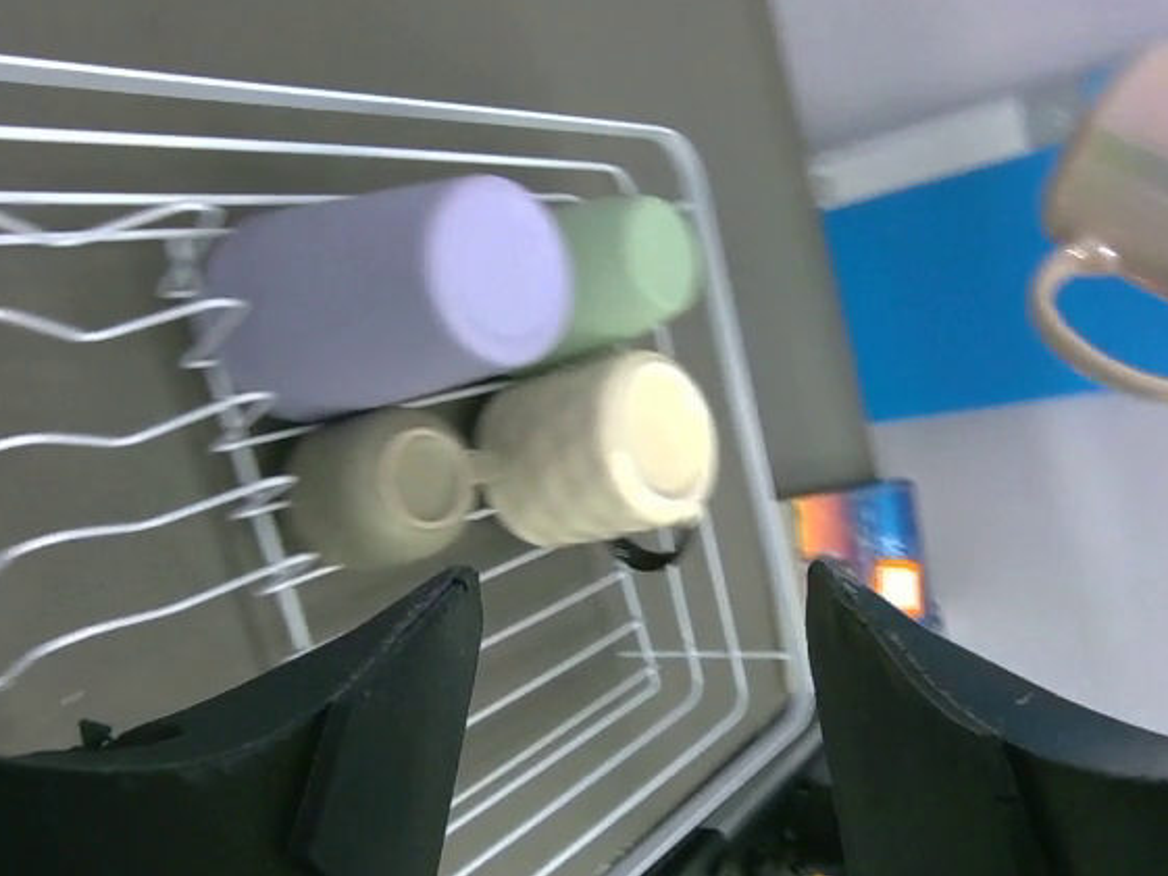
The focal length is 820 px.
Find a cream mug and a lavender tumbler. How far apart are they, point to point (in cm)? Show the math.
Cream mug: pixel (1146, 207), depth ≈ 30.6 cm
Lavender tumbler: pixel (400, 294), depth ≈ 24.6 cm
Gap across the image ≈ 27.0 cm
Depth gap = 30.6 - 24.6 = 6.0 cm
Distance = √(gap across the image² + depth gap²) = √(27.0² + 6.0²) = 27.7 cm
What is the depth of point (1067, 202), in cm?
32.7
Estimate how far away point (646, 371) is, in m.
0.371
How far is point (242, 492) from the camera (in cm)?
32.8
